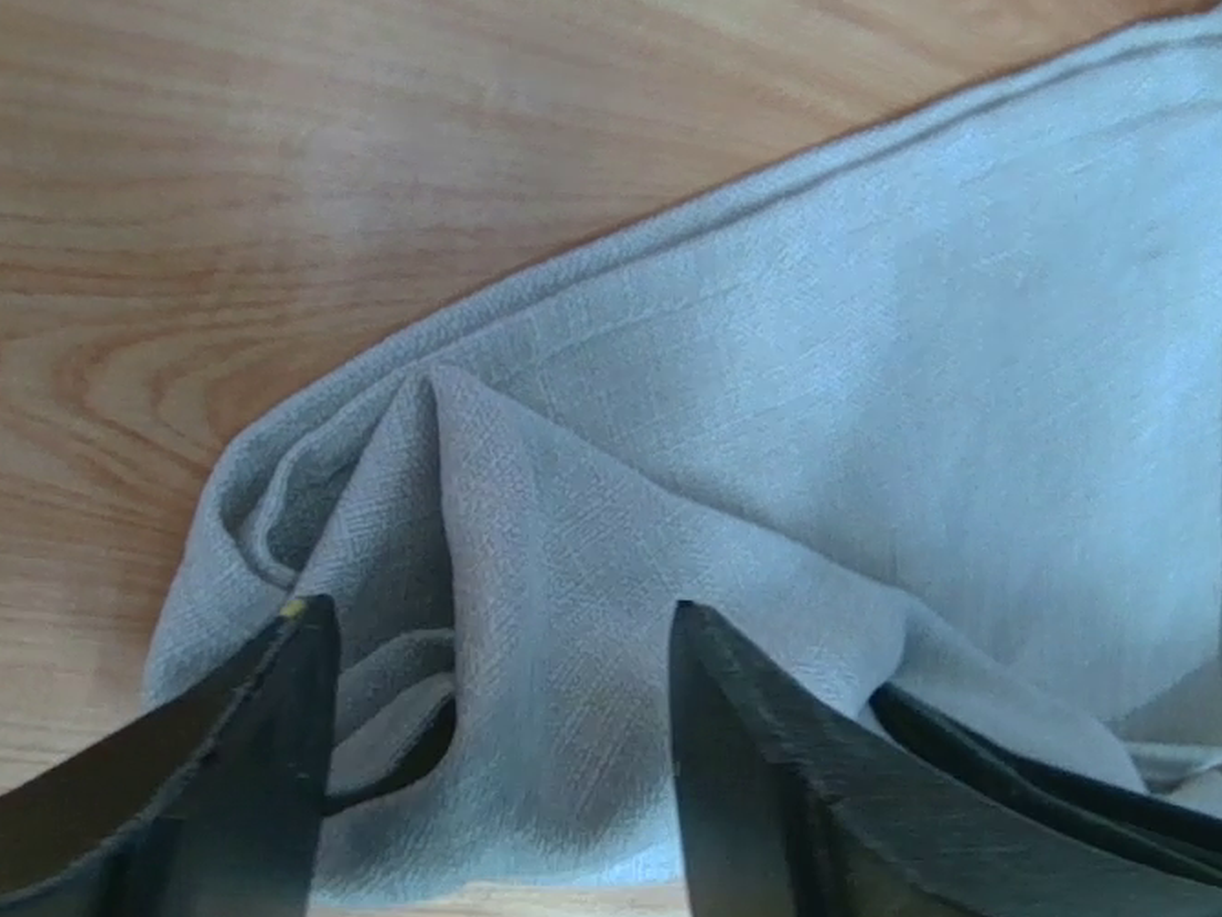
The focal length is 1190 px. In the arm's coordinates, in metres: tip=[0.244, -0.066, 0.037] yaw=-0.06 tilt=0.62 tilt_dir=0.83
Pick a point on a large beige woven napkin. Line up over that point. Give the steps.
Large beige woven napkin: pixel (862, 407)
Where the gripper would land: (473, 597)
Offset right in the picture ≈ 0.080 m
Offset up in the picture ≈ 0.009 m
Picture right, in the arm's axes = (cos(yaw), sin(yaw)) = (cos(-0.06), sin(-0.06)) = (0.998, -0.060)
Picture up, in the arm's axes = (-sin(yaw), cos(yaw)) = (0.060, 0.998)
Move = offset right × picture right + offset up × picture up = 0.080 × (0.998, -0.060) + 0.009 × (0.060, 0.998) = (0.080, 0.004) m
Goal = tip + move = (0.244, -0.066) + (0.080, 0.004) = (0.324, -0.062) m
Distance to move = √(0.080² + 0.004²) = 0.080 m
Lined up already (within 0.02 m)? 0.080 ≥ 0.02, so no
